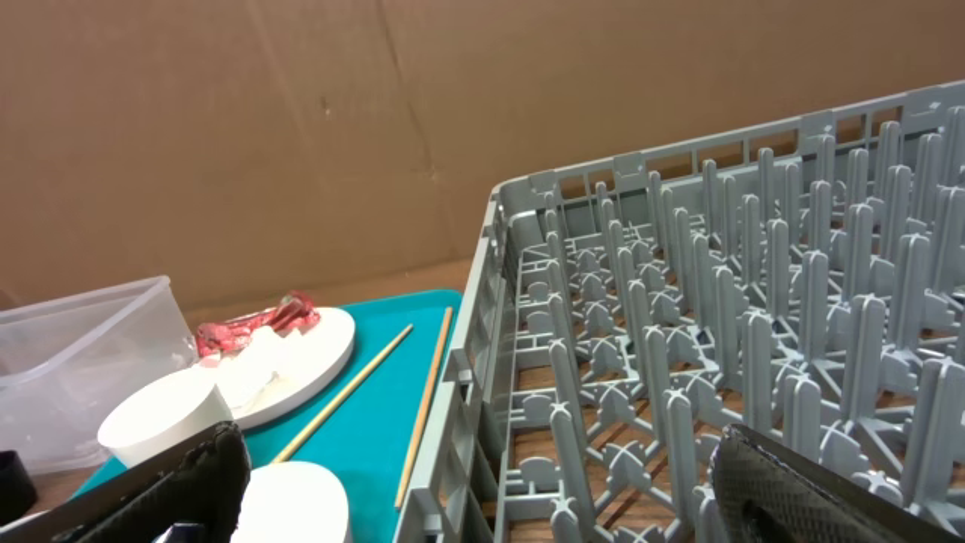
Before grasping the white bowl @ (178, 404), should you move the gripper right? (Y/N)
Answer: N
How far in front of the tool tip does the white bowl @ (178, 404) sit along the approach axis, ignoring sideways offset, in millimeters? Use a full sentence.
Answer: Projected onto the approach axis, the distance from the fingertips to the white bowl @ (178, 404) comes to 191 millimeters.
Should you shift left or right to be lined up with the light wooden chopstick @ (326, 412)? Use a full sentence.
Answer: To center on the light wooden chopstick @ (326, 412), the arm must translate left.
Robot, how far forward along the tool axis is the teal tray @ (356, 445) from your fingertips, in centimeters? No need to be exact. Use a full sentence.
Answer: The gripper's remaining advance to be level with the teal tray @ (356, 445) is 22 centimeters.
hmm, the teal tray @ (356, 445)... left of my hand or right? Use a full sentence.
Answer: For alignment with the teal tray @ (356, 445), the direction of travel is left.
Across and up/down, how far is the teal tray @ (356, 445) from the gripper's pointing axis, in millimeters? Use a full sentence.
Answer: Aligning the claw with the teal tray @ (356, 445) in gripper coordinates takes 96 millimeters to the left and 211 millimeters down.
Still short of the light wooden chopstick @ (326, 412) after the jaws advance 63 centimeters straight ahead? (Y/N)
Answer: N
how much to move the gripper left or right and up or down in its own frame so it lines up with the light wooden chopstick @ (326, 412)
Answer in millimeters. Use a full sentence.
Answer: The sideways and vertical offset from the gripper's axis to the light wooden chopstick @ (326, 412) is 131 millimeters to the left and 213 millimeters down.
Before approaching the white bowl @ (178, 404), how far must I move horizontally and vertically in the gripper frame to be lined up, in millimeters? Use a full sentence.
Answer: To line the gripper up with the white bowl @ (178, 404) in its own frame, it should move 207 millimeters to the left and 152 millimeters down.
